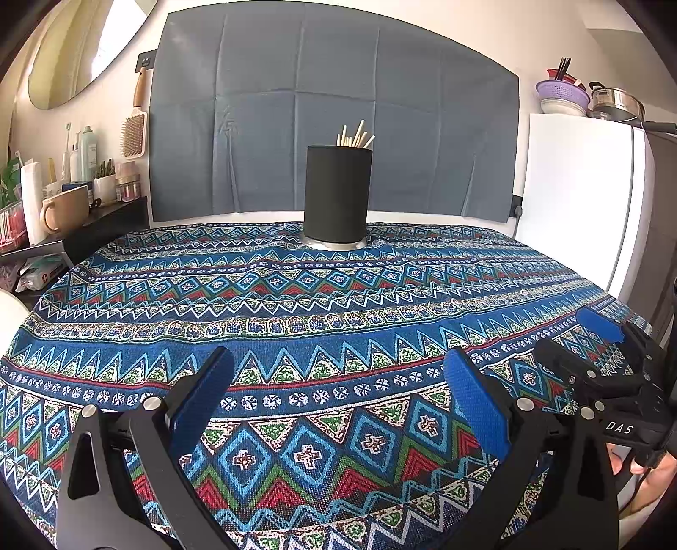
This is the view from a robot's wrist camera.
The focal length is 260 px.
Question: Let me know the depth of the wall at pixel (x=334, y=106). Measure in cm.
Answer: about 54.9 cm

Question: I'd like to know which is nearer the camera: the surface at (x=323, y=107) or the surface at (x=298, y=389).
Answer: the surface at (x=298, y=389)

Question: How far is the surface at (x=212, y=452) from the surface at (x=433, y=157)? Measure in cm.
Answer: about 79.7 cm

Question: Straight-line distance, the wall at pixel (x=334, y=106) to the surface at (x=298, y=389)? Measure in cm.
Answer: about 63.2 cm

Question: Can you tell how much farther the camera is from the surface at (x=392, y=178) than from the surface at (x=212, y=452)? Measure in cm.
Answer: about 56.1 cm

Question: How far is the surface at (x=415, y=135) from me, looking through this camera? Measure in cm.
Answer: about 62.7 cm

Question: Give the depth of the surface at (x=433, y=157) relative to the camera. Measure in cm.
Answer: about 66.7 cm

